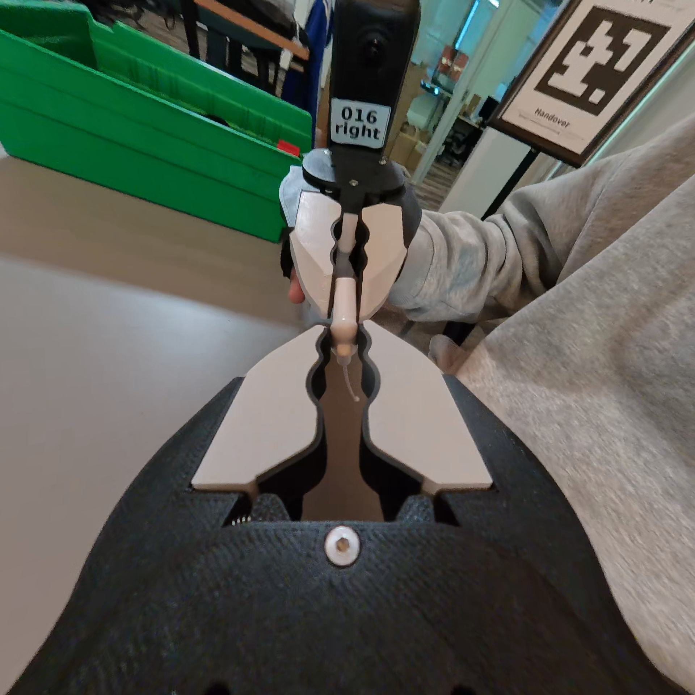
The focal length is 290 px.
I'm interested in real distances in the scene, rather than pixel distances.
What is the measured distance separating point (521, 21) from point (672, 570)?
512.7cm

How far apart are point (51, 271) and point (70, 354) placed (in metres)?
0.084

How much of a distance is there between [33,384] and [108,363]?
1.40 inches

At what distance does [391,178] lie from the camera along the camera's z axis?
0.675ft

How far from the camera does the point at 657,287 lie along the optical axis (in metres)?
0.227

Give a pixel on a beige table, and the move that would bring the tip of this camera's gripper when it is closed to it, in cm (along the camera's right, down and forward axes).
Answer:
[113,338], offset (-16.5, 0.3, 6.2)

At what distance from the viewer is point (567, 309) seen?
27.2cm

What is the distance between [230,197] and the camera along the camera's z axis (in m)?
0.316

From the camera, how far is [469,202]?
2.882 meters

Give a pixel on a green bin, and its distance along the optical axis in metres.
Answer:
(150, 124), 0.262 metres

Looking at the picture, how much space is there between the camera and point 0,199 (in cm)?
24.7

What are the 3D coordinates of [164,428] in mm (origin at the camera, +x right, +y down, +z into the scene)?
(-114, 51, 182)

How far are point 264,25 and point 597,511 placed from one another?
1.853 meters

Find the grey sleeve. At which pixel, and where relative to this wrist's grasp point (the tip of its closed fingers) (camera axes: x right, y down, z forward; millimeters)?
(564, 300), offset (207, -35, 132)

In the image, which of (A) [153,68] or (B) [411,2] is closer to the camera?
(B) [411,2]

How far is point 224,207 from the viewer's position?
12.80 inches

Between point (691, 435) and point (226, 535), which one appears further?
point (691, 435)

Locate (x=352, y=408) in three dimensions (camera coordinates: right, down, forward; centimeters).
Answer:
(0.4, 5.1, 24.5)

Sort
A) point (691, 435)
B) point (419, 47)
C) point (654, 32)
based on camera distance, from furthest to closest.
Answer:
point (419, 47) > point (654, 32) > point (691, 435)

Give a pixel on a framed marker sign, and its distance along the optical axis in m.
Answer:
(601, 75), 0.587 m

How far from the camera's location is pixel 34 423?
0.159 meters
